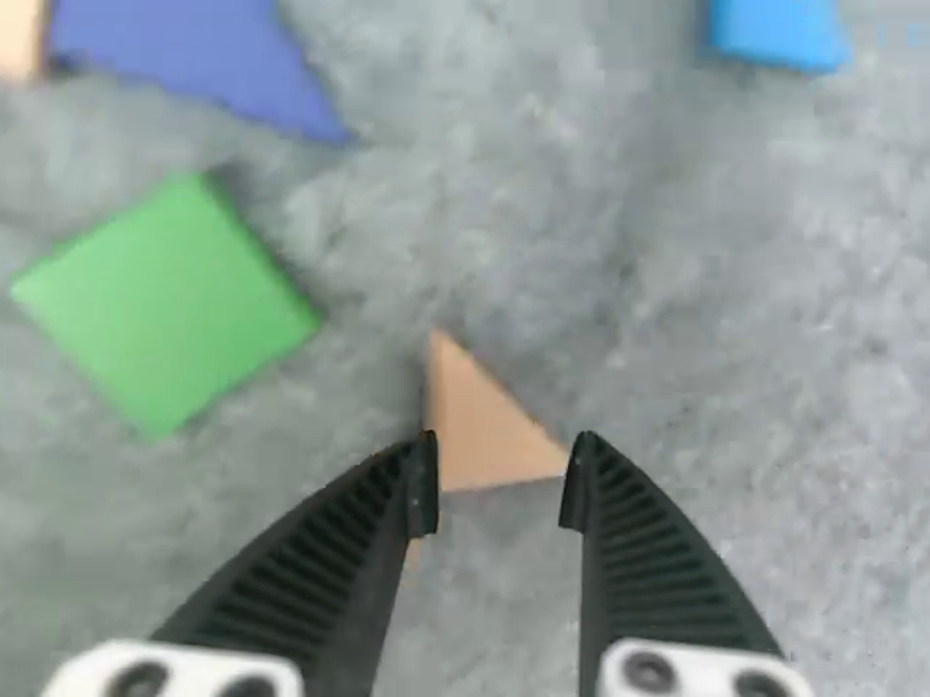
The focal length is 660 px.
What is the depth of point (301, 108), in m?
0.121
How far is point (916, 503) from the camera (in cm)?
19.7
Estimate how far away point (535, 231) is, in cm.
14.3
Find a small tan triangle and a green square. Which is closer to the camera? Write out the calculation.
Small tan triangle: at (474, 421), depth ~ 13.9 cm
Green square: at (162, 299), depth ~ 11.6 cm
Comparison: 11.6 < 13.9
Closer: green square
